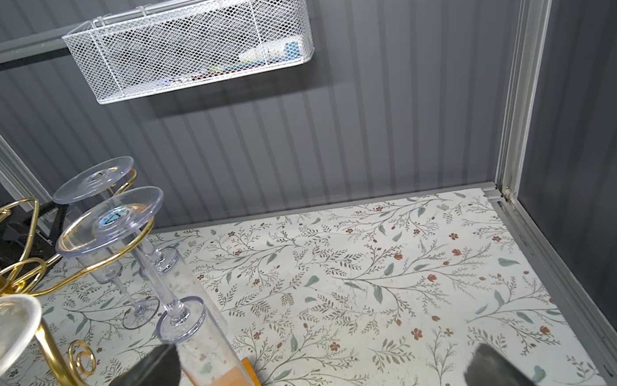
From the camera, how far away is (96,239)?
0.205 meters

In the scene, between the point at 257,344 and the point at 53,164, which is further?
the point at 53,164

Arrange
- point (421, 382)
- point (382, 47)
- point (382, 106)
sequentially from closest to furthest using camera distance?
point (421, 382) → point (382, 47) → point (382, 106)

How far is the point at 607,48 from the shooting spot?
36.8 centimetres

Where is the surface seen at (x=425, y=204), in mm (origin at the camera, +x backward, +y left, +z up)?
(-665, -268, -24)

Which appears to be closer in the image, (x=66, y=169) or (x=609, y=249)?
(x=609, y=249)

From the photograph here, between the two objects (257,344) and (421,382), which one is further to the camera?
(257,344)

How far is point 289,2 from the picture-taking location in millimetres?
446

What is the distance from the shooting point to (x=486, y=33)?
1.747ft

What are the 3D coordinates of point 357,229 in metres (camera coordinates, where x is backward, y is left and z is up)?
(-0.660, -0.110, -0.076)

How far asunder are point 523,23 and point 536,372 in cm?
52.6

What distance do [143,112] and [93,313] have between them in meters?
0.420

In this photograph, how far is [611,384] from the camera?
34.6cm

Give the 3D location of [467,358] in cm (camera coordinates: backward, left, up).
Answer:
(-40.4, -22.2, -21.6)

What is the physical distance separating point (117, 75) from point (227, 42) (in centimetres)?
19.6

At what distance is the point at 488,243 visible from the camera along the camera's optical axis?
54.0 centimetres

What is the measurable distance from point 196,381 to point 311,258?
0.356 m

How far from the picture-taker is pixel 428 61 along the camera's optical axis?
0.571 metres

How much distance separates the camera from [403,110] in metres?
0.628

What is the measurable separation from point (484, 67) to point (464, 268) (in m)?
0.366

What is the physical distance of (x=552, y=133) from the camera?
1.661ft

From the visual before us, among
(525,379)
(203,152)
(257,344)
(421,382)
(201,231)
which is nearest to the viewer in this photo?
(525,379)

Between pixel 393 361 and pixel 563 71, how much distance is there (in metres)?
0.502
